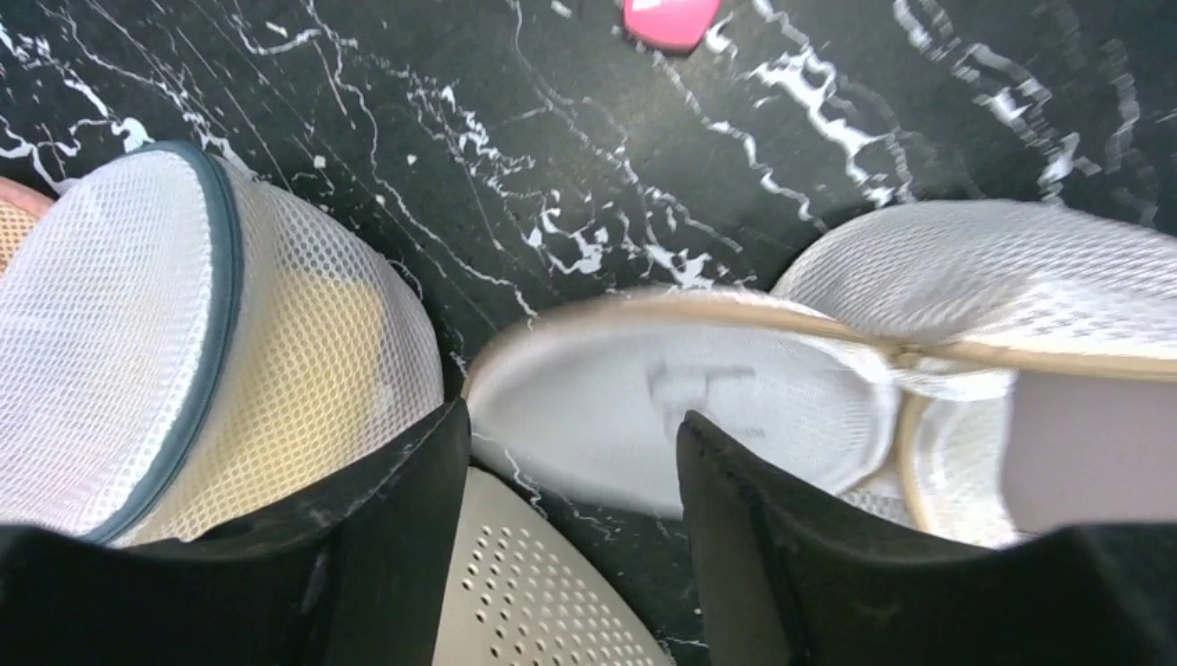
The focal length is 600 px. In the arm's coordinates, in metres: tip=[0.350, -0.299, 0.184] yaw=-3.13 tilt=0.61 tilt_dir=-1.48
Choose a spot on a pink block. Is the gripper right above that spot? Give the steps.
Pink block: at (672, 33)
Going straight down, the gripper lands at: (595, 288)
Error right in the image ≈ 0.034 m
Error up in the image ≈ 0.117 m
Image right, in the arm's axes = (cos(yaw), sin(yaw)) = (cos(-3.13), sin(-3.13)) = (-1.000, -0.012)
Image up, in the arm's axes = (-sin(yaw), cos(yaw)) = (0.012, -1.000)
Move = error right × image right + error up × image up = 0.034 × (-1.000, -0.012) + 0.117 × (0.012, -1.000) = (-0.033, -0.117) m
Target = tip + move = (0.350, -0.299) + (-0.033, -0.117) = (0.317, -0.416) m
Length of the move = √((-0.033)² + (-0.117)²) = 0.122 m
Lined up (within 0.02 m)? 0.122 ≥ 0.02, so no
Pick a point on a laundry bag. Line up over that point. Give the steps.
Laundry bag: at (218, 343)
Going straight down, the gripper lands at: (595, 288)
Error right in the image ≈ -0.120 m
Error up in the image ≈ 0.005 m, ignoring height (the point only appears below the landing spot because of the viewpoint)
Image right, in the arm's axes = (cos(yaw), sin(yaw)) = (cos(-3.13), sin(-3.13)) = (-1.000, -0.012)
Image up, in the arm's axes = (-sin(yaw), cos(yaw)) = (0.012, -1.000)
Move = error right × image right + error up × image up = -0.120 × (-1.000, -0.012) + 0.005 × (0.012, -1.000) = (0.120, -0.004) m
Target = tip + move = (0.350, -0.299) + (0.120, -0.004) = (0.470, -0.303) m
Length of the move = √(0.120² + (-0.004)²) = 0.120 m
Lined up to begin with (within 0.02 m)? 0.120 ≥ 0.02, so no
